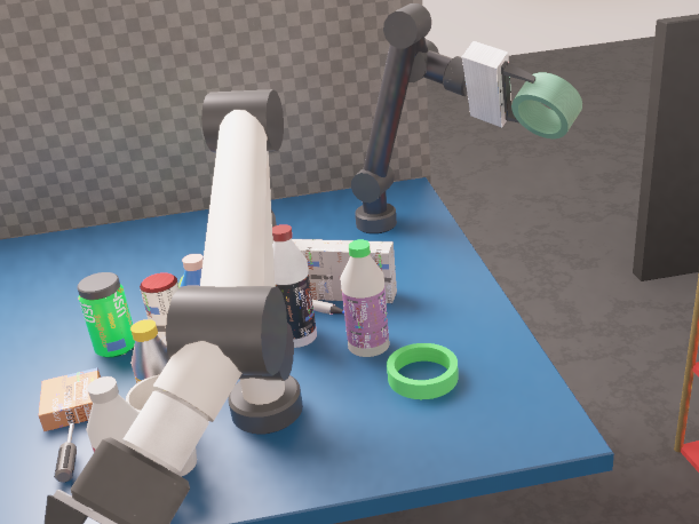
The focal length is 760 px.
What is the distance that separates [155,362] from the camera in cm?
92.9

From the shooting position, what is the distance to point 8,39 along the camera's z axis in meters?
1.419

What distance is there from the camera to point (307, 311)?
3.673 ft

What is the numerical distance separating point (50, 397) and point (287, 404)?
33.6 centimetres

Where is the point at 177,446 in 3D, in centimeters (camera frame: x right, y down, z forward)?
(-12.9, 13.9, 57.0)

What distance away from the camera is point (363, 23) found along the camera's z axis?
150.5 centimetres

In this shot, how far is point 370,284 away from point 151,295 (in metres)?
0.305

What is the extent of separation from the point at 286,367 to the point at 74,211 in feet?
2.749

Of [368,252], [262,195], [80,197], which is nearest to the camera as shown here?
[262,195]

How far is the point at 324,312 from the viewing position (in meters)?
1.210

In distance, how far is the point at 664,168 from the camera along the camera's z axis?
8.017 feet

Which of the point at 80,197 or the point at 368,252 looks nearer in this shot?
the point at 368,252

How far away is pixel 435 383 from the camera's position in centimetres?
99.2

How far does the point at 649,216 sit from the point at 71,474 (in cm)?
211.9

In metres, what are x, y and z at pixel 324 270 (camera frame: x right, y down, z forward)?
(-0.041, 0.014, 1.222)

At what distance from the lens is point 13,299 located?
135.6cm

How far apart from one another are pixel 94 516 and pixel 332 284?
0.711m

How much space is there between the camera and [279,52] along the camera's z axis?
150.5cm

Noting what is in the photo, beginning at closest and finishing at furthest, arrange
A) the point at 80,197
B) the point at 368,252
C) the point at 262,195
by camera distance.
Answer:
the point at 262,195 < the point at 368,252 < the point at 80,197

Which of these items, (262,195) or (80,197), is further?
(80,197)

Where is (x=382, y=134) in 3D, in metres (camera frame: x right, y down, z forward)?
(0.059, -0.228, 1.356)

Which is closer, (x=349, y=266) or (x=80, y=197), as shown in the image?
(x=349, y=266)

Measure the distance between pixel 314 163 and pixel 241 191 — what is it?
0.891 m
